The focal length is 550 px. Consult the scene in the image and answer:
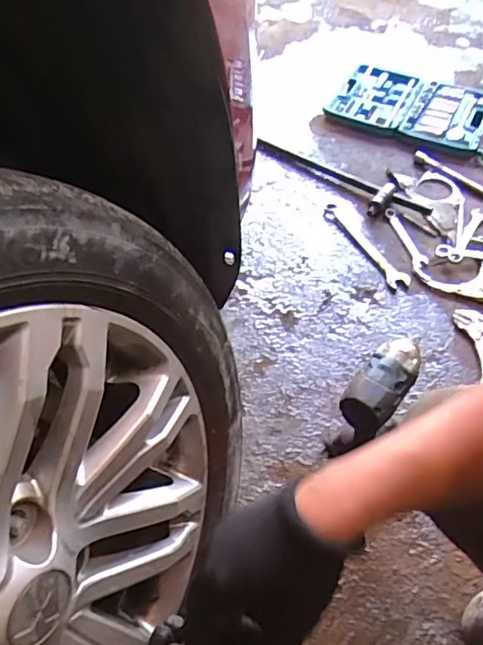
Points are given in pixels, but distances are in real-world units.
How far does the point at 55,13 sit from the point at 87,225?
5.40 inches

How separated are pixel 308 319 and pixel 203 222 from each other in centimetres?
52.8

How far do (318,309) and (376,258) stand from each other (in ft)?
0.598

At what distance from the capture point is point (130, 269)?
387mm

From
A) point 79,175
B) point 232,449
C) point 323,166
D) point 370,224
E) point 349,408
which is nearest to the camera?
point 79,175

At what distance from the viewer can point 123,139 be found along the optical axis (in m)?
0.451

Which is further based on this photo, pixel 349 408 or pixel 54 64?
pixel 349 408

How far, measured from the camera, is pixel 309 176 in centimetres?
126.3

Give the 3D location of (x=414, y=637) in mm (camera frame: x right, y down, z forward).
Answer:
(219, 401, 670)

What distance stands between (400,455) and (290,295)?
27.89 inches

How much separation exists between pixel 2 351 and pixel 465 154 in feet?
3.973

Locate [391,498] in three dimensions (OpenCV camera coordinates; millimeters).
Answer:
(97, 113, 344)

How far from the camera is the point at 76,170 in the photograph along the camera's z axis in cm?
48.2

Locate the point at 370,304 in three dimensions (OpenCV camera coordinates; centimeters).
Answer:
(24.1, -3.3, 102.1)

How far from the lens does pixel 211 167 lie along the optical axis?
462mm

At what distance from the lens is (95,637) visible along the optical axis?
45.3cm

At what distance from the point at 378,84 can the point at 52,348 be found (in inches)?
52.47

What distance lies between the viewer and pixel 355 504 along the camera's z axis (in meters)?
0.343

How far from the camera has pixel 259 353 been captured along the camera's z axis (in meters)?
0.965

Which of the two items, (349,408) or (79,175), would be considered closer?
(79,175)

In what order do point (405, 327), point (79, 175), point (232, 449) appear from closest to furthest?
1. point (79, 175)
2. point (232, 449)
3. point (405, 327)

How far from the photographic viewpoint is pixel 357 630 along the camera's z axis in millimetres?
675

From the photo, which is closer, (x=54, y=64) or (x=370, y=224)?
(x=54, y=64)
